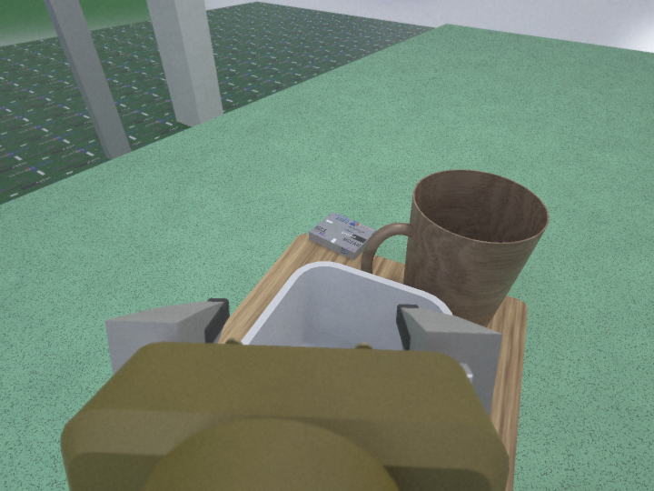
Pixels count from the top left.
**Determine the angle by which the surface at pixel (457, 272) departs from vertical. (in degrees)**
4

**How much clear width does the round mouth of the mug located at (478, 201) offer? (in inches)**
4

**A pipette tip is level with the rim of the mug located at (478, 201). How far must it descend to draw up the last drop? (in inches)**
5

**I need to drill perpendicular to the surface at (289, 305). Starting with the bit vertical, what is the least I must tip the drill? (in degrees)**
90

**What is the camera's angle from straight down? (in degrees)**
49

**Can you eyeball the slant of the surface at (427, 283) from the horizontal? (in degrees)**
86

